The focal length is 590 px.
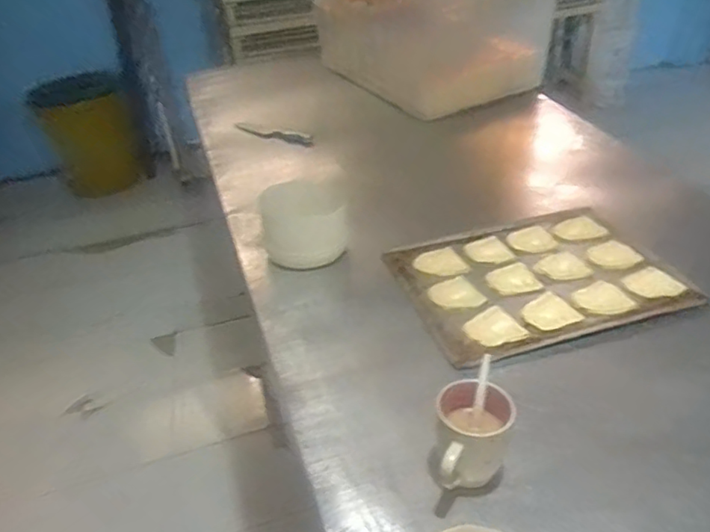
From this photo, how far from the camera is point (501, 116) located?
1.723 m

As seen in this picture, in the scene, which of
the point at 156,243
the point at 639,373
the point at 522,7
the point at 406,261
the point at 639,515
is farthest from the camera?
the point at 156,243

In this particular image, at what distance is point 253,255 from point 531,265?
0.518 m

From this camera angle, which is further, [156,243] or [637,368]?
[156,243]

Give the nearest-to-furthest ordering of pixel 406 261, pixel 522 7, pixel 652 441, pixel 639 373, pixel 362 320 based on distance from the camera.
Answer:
pixel 652 441, pixel 639 373, pixel 362 320, pixel 406 261, pixel 522 7

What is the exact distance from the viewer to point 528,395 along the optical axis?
31.43 inches

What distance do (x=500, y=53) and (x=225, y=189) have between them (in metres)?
0.870

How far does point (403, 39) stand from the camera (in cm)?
175.8

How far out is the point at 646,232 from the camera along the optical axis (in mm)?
1228

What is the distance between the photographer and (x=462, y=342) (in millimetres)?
897

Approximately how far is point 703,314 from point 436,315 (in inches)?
17.20

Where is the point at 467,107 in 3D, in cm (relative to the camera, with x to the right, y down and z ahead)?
(32.7, -46.2, 171.1)

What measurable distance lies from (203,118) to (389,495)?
1502mm

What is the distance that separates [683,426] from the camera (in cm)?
77.7

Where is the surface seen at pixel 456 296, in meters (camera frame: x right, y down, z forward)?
(0.171, 0.051, 0.993)

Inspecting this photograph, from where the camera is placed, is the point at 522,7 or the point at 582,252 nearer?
the point at 582,252

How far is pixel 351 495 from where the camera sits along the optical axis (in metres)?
0.695

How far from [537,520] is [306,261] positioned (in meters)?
0.603

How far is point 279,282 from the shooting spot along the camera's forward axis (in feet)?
3.515

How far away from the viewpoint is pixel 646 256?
3.528 feet

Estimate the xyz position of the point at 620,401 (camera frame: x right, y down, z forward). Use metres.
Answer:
(0.368, 0.188, 0.813)

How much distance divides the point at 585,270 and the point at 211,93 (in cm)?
152.2

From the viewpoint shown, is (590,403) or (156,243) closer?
(590,403)
